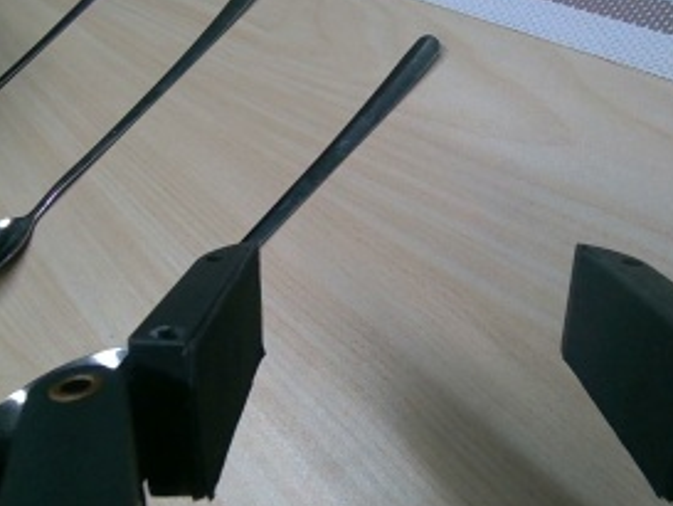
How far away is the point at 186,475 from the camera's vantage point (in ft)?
0.23

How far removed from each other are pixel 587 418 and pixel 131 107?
0.20 metres

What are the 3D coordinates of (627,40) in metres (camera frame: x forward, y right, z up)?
(0.149, 0.085, 0.062)

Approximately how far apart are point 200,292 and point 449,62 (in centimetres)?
12.6

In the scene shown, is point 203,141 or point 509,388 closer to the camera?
point 509,388

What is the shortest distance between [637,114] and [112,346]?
169mm

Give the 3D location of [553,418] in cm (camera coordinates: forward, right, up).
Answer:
(11.8, 4.8, -3.7)

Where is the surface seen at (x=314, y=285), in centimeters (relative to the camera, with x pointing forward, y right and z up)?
(15.6, -0.6, -0.9)

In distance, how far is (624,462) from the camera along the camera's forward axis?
4.30 inches

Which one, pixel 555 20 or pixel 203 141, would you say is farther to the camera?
pixel 203 141

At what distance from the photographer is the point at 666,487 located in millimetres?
69

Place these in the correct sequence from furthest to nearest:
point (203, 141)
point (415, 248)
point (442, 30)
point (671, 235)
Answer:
point (203, 141) > point (442, 30) > point (415, 248) > point (671, 235)

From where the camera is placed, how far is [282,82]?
7.77 inches

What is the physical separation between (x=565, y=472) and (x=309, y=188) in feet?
0.35

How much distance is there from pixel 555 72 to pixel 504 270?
0.06 meters

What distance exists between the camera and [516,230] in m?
0.14

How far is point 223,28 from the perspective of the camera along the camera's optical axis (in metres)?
0.22

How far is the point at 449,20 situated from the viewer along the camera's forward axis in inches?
7.03

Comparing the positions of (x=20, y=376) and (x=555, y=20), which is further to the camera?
(x=20, y=376)

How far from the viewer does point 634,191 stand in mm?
131

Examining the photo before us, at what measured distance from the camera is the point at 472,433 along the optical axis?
123 millimetres

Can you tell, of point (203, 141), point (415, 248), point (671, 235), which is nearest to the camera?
point (671, 235)
